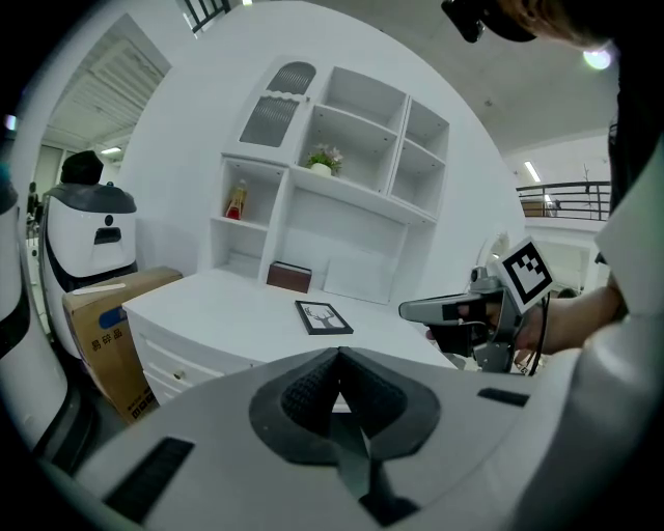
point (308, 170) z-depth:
0.54 m
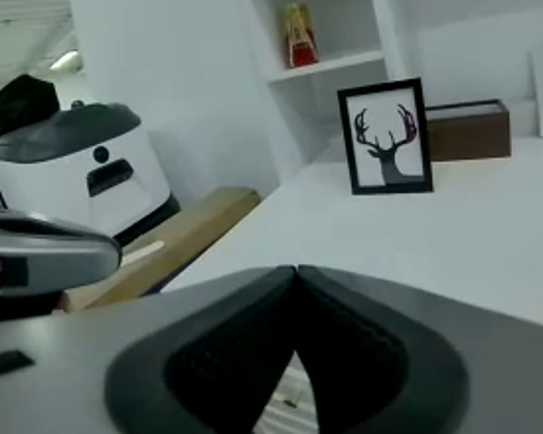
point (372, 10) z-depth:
0.57 m
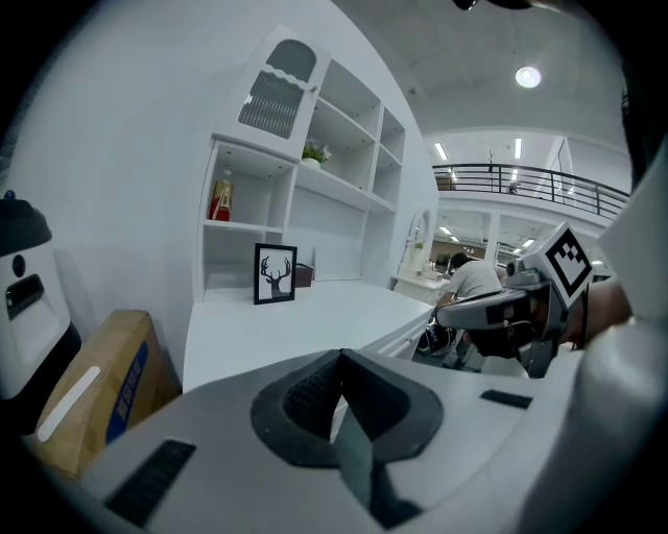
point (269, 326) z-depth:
0.38 m
